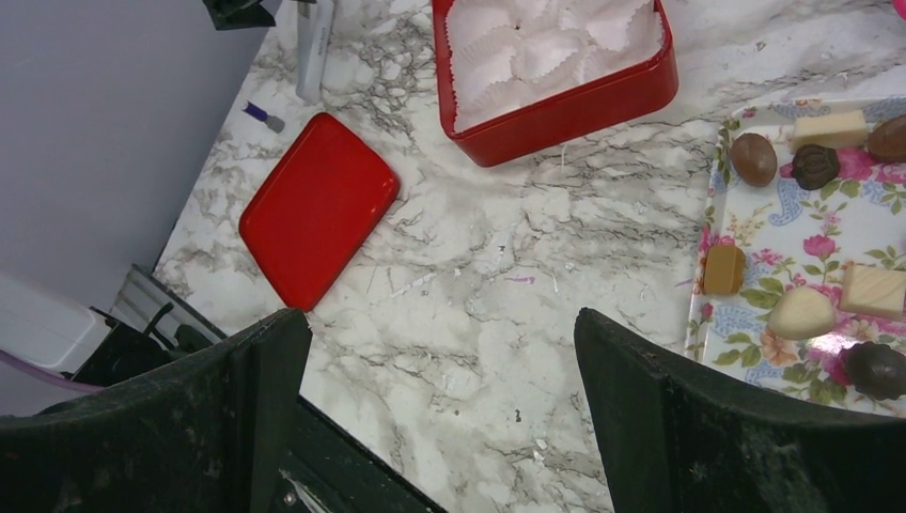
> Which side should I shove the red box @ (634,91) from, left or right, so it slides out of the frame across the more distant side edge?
Right.
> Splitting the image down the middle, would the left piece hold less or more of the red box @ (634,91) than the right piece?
Less.
